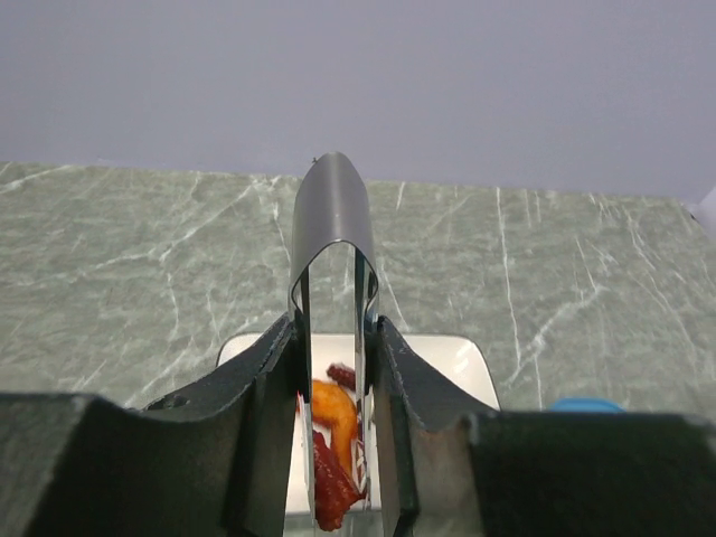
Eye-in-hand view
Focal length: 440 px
**Question:** Pick the nearer of the surface at (234, 479) and the surface at (395, 331).
**Answer:** the surface at (234, 479)

**Question:** What's the camera depth reading for the surface at (77, 301)? No need to be exact.
**Answer:** 43 centimeters

**Question:** Depth to the surface at (575, 160), please. No need to be exact.
**Answer:** 65 centimeters

**Question:** What distance separates the surface at (292, 406) from the camera? No need to be exact.
**Answer:** 12 centimeters

**Question:** Distance of the surface at (554, 144) from the lens? No need to be exact.
**Answer:** 63 centimeters

**Question:** I'd like to know the distance between the surface at (575, 160) and the surface at (292, 406). No need to be exact.
**Answer:** 67 centimeters

**Question:** Is the surface at (175, 445) nearer than 2.2 centimeters to the camera or not? Return a boolean.
**Answer:** false

